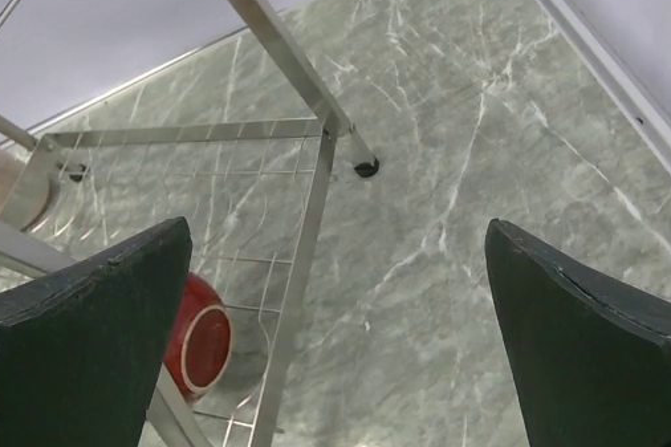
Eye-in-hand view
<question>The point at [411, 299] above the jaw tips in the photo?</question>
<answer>No.</answer>
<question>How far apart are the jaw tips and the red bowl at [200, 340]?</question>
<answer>Distance is 24.8 cm.</answer>
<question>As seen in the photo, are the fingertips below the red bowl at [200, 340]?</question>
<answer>No.</answer>
